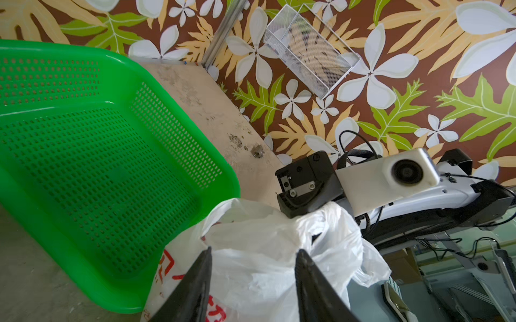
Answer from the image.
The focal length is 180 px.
Operator: Please estimate how far the green perforated basket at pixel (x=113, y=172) lies ahead of the gripper tips along its pointing axis.
Robot: 0.217 m
Operator: The distance from the gripper fingertips to the plastic bag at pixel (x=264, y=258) is what?
Robot: 0.019 m
Operator: Give the lateral move that would center the gripper on the green perforated basket.
Robot: 0.256 m to the left
